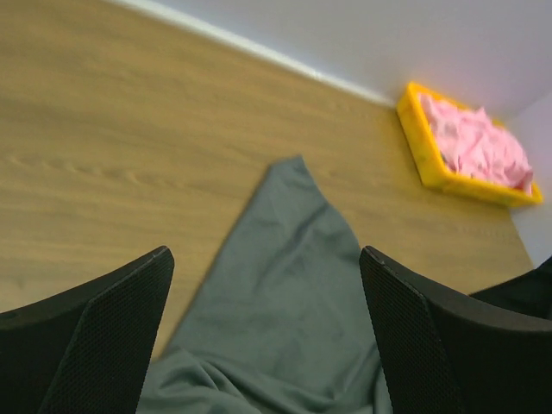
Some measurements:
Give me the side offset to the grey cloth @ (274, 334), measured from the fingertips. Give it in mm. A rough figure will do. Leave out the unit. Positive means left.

-2

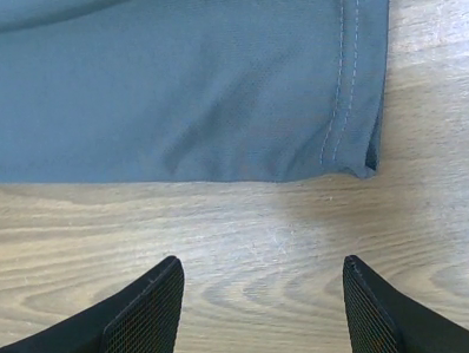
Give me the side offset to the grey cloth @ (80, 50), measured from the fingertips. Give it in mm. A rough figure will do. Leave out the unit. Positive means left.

84

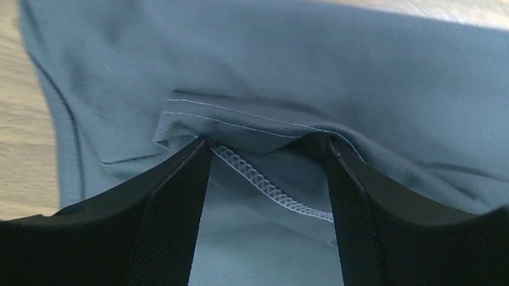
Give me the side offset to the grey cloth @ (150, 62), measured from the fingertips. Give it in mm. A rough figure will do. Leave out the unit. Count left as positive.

51

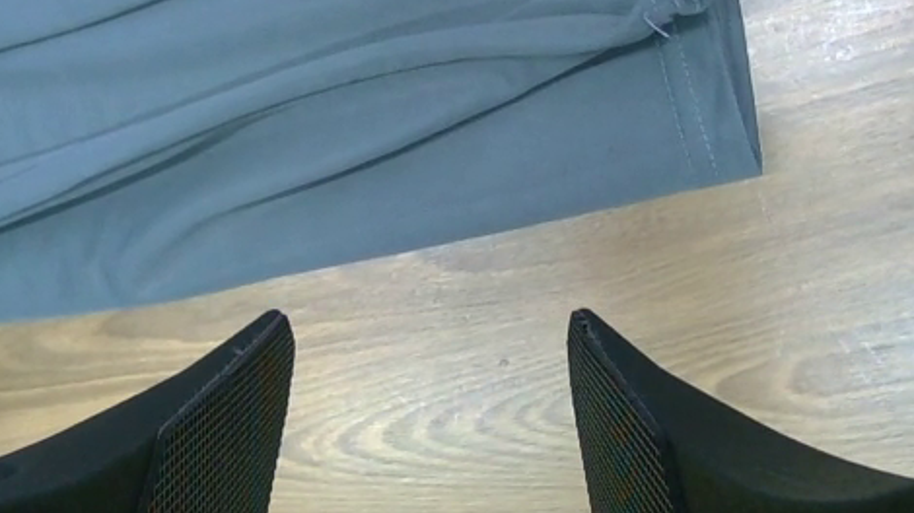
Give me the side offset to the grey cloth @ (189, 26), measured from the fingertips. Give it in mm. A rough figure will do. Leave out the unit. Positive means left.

100

